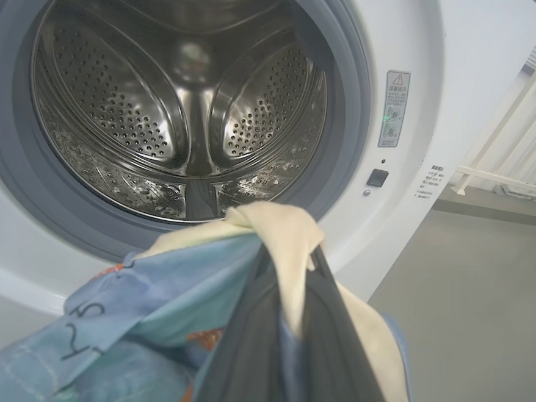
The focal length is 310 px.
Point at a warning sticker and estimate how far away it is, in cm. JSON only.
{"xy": [397, 85], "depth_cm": 28.7}
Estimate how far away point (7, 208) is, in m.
0.240
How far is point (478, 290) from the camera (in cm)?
100.0
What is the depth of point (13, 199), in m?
0.239
